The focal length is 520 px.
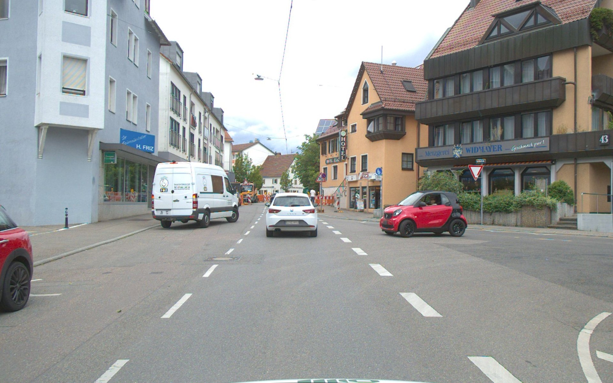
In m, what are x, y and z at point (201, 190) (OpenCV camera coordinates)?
(-4.49, 0.09, 21.04)

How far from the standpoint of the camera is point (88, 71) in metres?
21.1

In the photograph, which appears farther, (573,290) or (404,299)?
(573,290)

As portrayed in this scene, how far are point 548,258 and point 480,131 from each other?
20394 millimetres

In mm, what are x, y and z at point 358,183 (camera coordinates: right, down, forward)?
(3943, -428, 43567)

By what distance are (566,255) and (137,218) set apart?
21169mm

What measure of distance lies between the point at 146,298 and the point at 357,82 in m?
38.0

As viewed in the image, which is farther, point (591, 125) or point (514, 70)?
point (514, 70)

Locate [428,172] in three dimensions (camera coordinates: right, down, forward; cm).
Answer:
(757, -100, 3328)

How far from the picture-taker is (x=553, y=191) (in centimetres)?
2436

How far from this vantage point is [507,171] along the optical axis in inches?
1395

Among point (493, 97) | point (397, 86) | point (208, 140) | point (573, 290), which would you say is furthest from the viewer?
point (208, 140)

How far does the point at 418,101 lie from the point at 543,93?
14.5 m

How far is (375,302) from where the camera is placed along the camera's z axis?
7.32 meters

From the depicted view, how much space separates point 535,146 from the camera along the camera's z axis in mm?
27256

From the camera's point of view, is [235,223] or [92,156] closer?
[92,156]

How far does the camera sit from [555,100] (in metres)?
26.7

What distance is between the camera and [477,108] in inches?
1188

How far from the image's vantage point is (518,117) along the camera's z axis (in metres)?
28.7

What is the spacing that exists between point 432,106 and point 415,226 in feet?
55.3

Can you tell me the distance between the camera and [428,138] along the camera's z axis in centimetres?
4085

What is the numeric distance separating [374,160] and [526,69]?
1464cm

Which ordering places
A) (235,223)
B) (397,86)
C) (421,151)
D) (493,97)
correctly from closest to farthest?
(235,223) → (493,97) → (421,151) → (397,86)
